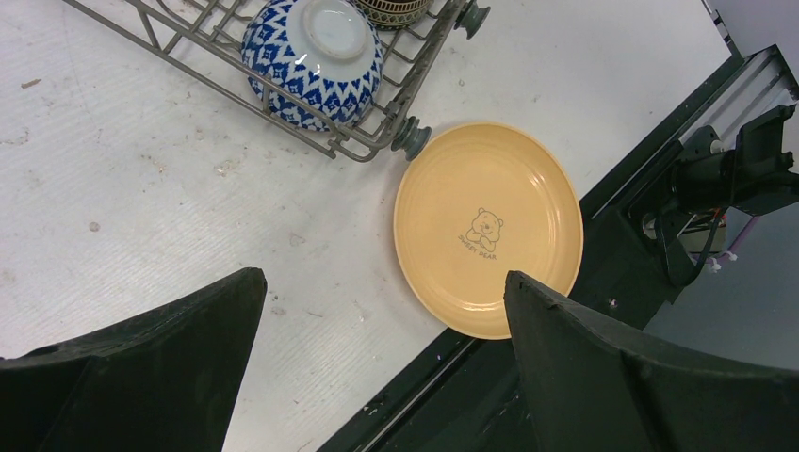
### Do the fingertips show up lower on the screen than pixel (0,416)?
No.

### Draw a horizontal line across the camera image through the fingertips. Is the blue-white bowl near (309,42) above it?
Yes.

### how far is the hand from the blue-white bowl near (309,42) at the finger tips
About 0.212 m straight-line.

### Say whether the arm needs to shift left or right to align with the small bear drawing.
Confirmed: right.

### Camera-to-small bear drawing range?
About 0.394 m.

